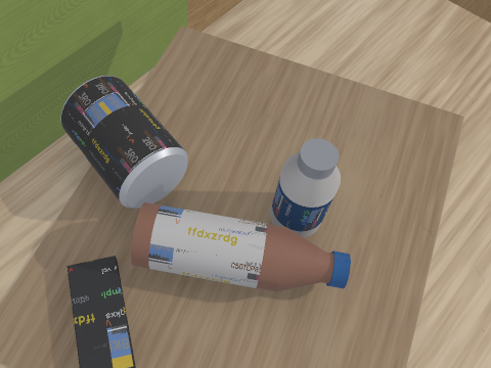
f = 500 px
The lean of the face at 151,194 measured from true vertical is 0 degrees.
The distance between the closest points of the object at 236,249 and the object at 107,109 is 1.1 cm.
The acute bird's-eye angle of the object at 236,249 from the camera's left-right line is 8 degrees.
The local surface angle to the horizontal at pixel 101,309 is 0 degrees.
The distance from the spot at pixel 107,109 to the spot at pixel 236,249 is 16.7 cm.
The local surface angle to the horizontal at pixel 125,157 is 29 degrees.
